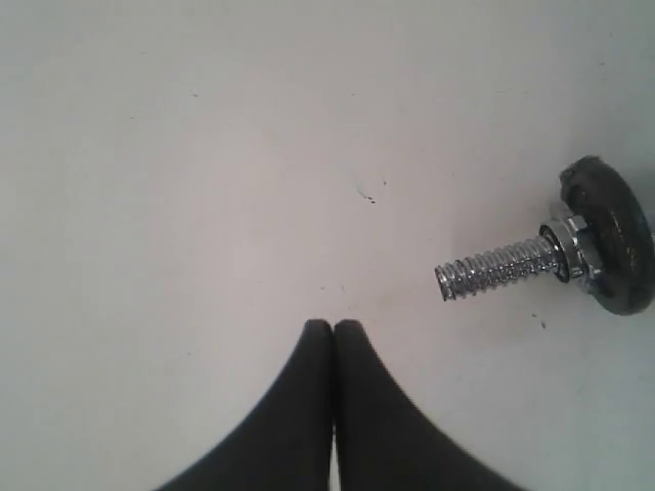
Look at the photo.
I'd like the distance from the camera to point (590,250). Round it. Maybe 12 inches.
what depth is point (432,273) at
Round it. Its depth is about 14 inches.
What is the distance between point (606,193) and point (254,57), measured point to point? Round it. I'd say 10 inches.
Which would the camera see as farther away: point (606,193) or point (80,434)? Point (80,434) is further.
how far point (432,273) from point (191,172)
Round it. It comes to 8 inches.
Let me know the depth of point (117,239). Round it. I'd estimate 15 inches.
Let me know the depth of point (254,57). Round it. Its depth is about 15 inches.
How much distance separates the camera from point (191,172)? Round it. That's 15 inches.
